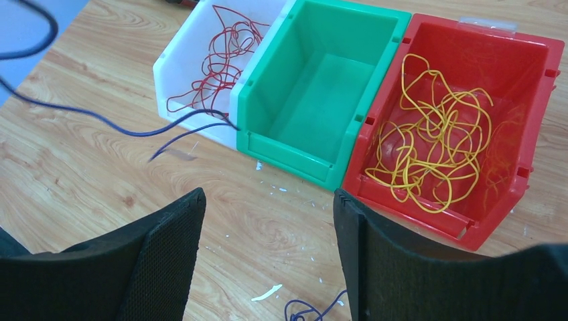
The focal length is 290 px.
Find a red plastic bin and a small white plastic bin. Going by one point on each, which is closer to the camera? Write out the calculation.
Red plastic bin: at (508, 63), depth ≈ 25.9 cm
Small white plastic bin: at (180, 67), depth ≈ 34.3 cm
Depths: 25.9 < 34.3
Answer: red plastic bin
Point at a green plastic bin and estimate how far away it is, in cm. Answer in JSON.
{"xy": [308, 93], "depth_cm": 35.5}
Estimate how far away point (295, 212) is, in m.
0.308
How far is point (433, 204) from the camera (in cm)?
23.7
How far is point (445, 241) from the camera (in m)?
0.263
